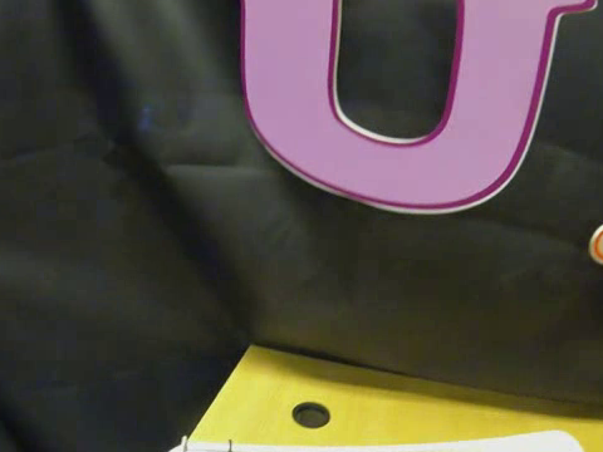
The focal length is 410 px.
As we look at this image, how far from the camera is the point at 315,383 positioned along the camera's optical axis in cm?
54.1

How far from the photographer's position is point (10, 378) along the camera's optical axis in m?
0.373

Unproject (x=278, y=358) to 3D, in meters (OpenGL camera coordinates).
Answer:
(-0.036, -0.229, -0.583)

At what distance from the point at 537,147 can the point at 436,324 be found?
0.265m

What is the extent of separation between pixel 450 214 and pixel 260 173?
0.654ft

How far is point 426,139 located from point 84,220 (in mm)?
361

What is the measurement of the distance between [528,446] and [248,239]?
1.227ft

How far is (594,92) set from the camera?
0.920 feet

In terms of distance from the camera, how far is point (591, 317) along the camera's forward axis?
0.388m

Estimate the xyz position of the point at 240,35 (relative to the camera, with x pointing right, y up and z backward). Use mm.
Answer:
(-59, 226, -369)

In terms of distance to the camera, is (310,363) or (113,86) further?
(310,363)

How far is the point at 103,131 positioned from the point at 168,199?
119 millimetres

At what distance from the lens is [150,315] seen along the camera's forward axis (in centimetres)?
47.9

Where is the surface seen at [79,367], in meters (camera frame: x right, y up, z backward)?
(-0.287, -0.189, -0.428)

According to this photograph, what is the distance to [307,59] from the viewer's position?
0.359 meters

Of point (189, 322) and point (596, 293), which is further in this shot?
point (189, 322)

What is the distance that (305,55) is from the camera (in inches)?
14.09

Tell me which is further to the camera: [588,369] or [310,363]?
[310,363]

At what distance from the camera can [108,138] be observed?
403mm

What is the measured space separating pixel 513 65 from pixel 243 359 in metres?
0.550

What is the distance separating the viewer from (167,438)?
20.24 inches
